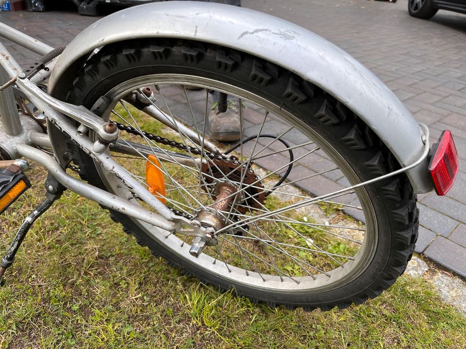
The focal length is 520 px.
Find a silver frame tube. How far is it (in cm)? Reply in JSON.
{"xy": [93, 190], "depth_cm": 85.5}
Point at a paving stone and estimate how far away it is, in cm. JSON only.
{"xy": [436, 220], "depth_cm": 114.9}
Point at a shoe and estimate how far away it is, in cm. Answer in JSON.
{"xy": [225, 122], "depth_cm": 138.7}
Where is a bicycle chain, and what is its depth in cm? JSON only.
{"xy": [175, 146], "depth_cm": 93.7}
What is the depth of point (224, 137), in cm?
138.6
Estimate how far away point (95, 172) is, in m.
0.880
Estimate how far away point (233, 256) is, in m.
1.042
